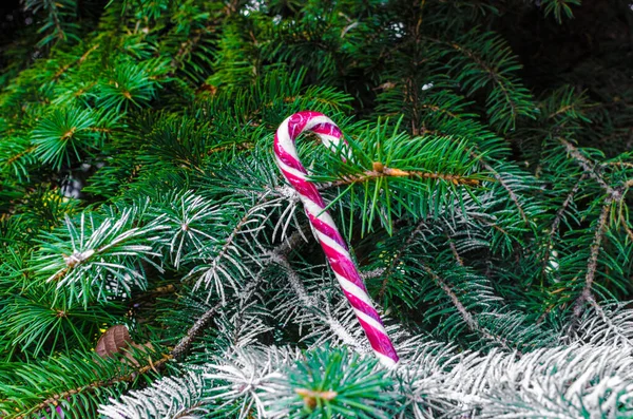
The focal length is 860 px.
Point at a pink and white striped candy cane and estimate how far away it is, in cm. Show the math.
Pixel: (327, 225)
Edges: (289, 117), (384, 364)
Size in pixels = sqrt((384 - 289)^2 + (364 - 117)^2) = 265 px
True size ≈ 14.0 cm
Distance = focal length * true size / size in pixels = 860 * 14.0 / 265 = 45.4 cm
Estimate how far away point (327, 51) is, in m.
0.685
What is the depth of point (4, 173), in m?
0.632
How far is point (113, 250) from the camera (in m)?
0.434
